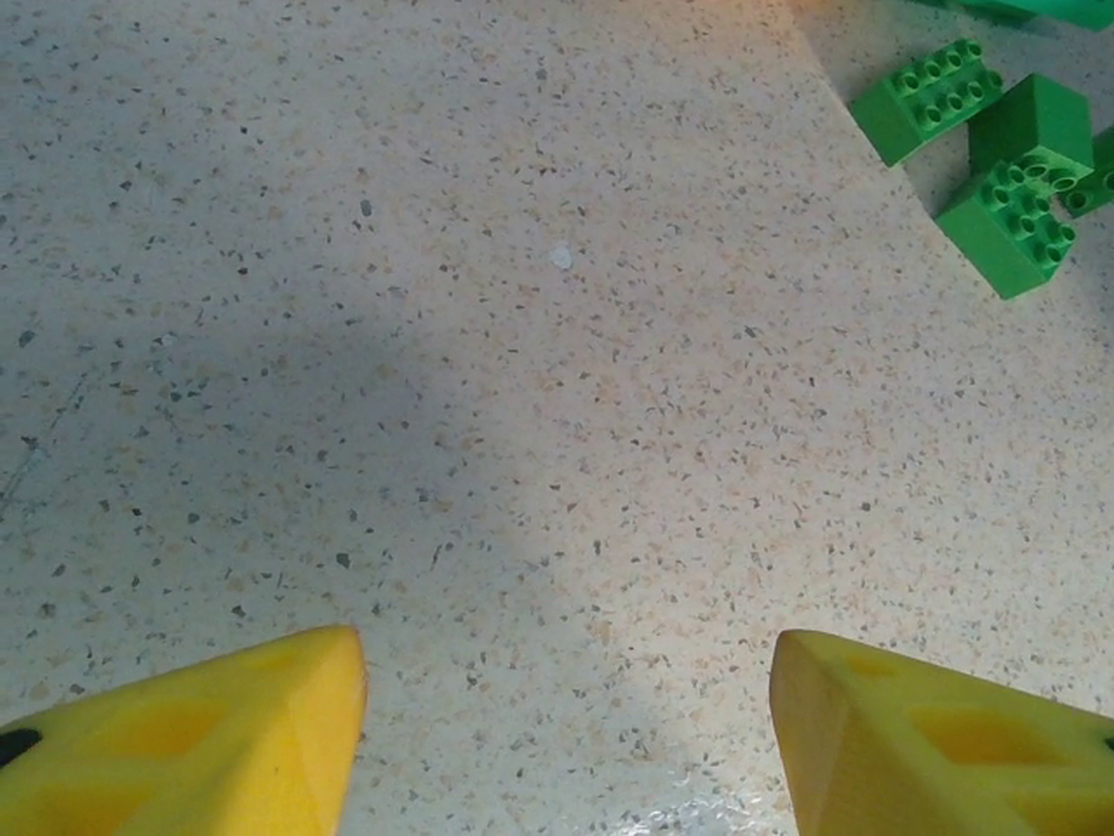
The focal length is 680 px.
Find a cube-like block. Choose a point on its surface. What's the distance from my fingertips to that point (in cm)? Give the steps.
Where the fingertips would meet: at (566, 666), depth: about 9.3 cm
Cube-like block: at (1034, 129), depth: about 27.6 cm
Ahead = object depth - fingertip depth = 27.6 - 9.3 = 18.3 cm
Right of the fingertips: about 19.6 cm
Down from the fingertips: about -15.2 cm
Straight-line distance = sqrt(ahead^2 + right^2 + down^2) = sqrt(18.3^2 + 19.6^2 + (-15.2)^2) = 30.8 cm
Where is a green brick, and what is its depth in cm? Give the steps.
Pixel: (930, 96)
Edges: (908, 67), (947, 129)
Span in pixels = sqrt((947 - 908)^2 + (129 - 67)^2) = 73 px
True span: about 3.0 cm
Depth = focal length * true span / span in pixels = 680 * 3.0 / 73 = 27.9 cm
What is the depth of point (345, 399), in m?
0.191
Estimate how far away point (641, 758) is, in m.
0.193
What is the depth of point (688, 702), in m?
0.202
